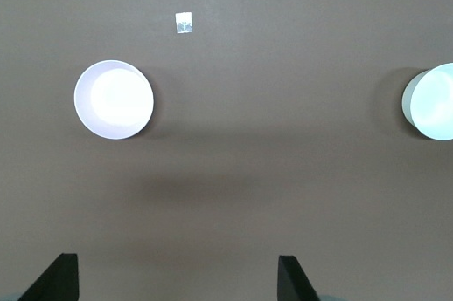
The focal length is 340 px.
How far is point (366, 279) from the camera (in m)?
0.624
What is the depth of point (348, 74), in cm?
54.9
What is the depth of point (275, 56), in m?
0.544
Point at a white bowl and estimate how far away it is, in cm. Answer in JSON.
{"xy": [442, 103], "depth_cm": 55.3}
